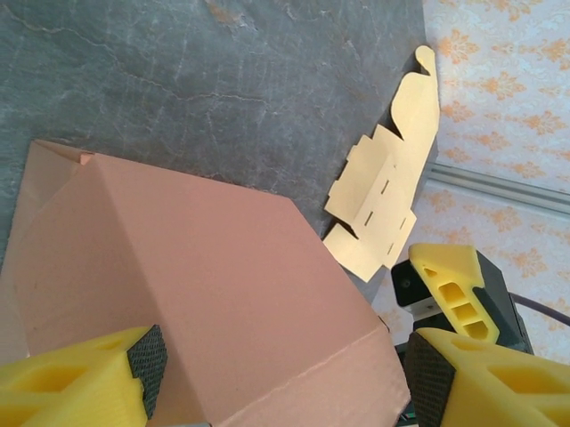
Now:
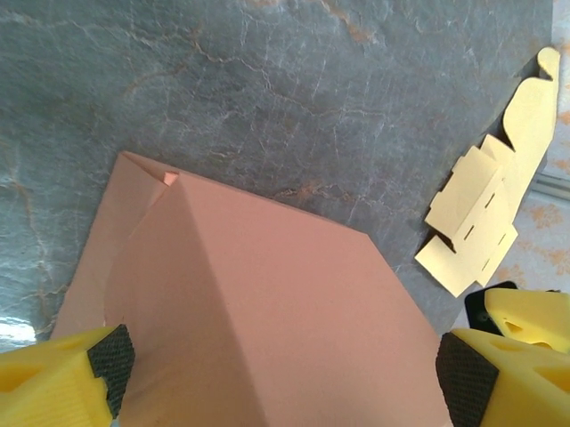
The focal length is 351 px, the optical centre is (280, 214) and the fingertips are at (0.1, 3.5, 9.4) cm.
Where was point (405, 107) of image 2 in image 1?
[287, 94]
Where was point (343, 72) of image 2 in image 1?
[209, 54]
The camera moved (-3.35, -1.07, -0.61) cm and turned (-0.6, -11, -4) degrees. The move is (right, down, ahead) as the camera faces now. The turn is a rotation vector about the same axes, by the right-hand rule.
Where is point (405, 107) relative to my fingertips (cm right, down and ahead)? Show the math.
Match in image 1: (287, 94)
Lens distortion: small
Without the rotation = (287, 94) rotated by (0.6, 11, 4) degrees = (364, 90)
Shift in x = 364 - 405 = -41 px
Pixels from centre = 364 - 280 = 84 px
Depth = (focal length * move right - pixels from centre * move ahead) / shift = (351 * (-3.35) - 84 * (-0.61)) / (-41) = (-1175.85 - (-51.24)) / (-41) = -1124.61 / (-41) = 27.4 cm
Right of the camera = (x - centre x) * depth / focal length = (405 - 280) * 27.4 / 351 = 9.8 cm
Down from the camera = (y - centre y) * depth / focal length = (107 - 214) * 27.4 / 351 = -8.4 cm
From the fingertips = (right, down, depth) - fingertips = (9.8, -8.4, 27.4) - (0.1, 3.5, 9.4) = (9.7, -11.9, 18.0) cm
Is that point where the fingertips would close? no
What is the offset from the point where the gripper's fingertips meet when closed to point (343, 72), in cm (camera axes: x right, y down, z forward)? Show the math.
Match in image 1: (209, 54)
Lens distortion: small
Without the rotation = (209, 54) rotated by (0.6, 11, 4) degrees = (288, 50)
Shift in x = 288 - 343 = -55 px
Pixels from centre = 288 - 280 = 8 px
Depth = (focal length * move right - pixels from centre * move ahead) / shift = (351 * (-3.35) - 8 * (-0.61)) / (-55) = (-1175.85 - (-4.88)) / (-55) = -1170.97 / (-55) = 21.3 cm
Right of the camera = (x - centre x) * depth / focal length = (343 - 280) * 21.3 / 351 = 3.8 cm
Down from the camera = (y - centre y) * depth / focal length = (72 - 214) * 21.3 / 351 = -8.6 cm
From the fingertips = (right, down, depth) - fingertips = (3.8, -8.6, 21.3) - (0.1, 3.5, 9.4) = (3.7, -12.1, 11.9) cm
Is that point where the fingertips would close? no
